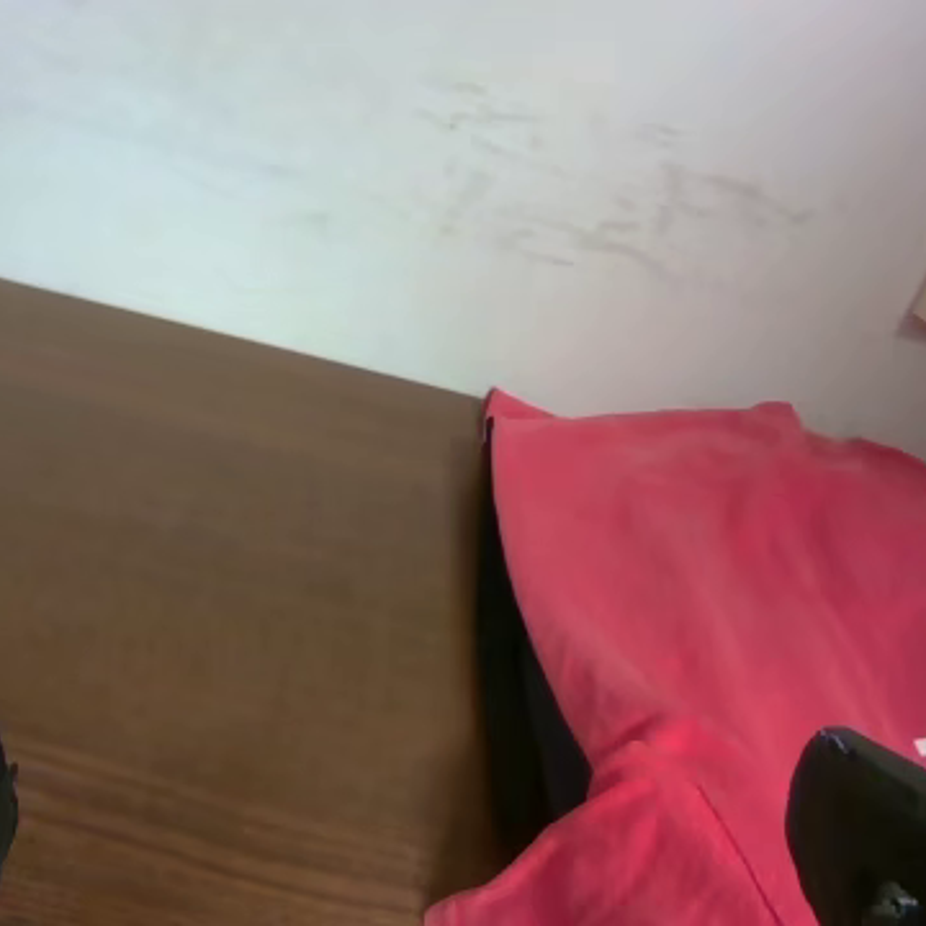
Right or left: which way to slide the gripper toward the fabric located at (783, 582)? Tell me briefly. The answer is right.
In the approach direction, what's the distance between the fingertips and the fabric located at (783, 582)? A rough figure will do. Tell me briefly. 273mm.
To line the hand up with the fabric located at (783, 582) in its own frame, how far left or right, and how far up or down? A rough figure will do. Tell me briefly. You'd move 183mm right and 150mm down.
